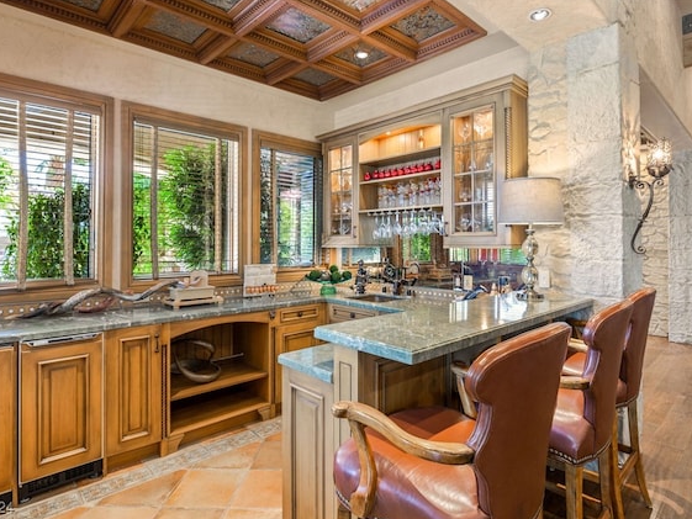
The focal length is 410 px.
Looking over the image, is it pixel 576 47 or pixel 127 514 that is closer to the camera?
pixel 127 514

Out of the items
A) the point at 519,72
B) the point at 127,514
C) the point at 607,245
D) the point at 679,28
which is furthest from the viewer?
the point at 679,28

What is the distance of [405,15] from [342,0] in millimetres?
439

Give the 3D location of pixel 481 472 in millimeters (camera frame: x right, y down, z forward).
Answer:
(339, 535, 1037)

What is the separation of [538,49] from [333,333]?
264 cm

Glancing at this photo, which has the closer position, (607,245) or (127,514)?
(127,514)

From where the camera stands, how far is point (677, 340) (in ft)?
18.7

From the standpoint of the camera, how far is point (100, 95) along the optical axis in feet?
10.1

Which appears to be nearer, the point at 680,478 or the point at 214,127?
the point at 680,478

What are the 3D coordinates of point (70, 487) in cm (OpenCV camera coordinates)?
(-163, 135, 241)

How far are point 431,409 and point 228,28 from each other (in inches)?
114

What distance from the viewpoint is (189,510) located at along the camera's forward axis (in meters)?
2.20

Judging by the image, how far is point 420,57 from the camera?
3478 mm

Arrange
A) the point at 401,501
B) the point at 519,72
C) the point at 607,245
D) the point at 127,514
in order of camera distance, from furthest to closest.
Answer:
the point at 519,72
the point at 607,245
the point at 127,514
the point at 401,501

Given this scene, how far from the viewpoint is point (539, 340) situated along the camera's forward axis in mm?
1068

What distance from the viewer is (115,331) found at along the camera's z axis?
2532 mm

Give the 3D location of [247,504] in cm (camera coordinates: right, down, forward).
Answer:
(-54, 135, 225)

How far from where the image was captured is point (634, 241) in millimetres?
2702

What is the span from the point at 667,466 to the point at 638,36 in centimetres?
284

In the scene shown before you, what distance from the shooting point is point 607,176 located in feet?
8.45

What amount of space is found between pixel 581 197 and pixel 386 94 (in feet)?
7.69

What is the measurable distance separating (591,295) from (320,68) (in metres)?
2.83

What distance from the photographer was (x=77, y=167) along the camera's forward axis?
3.02m
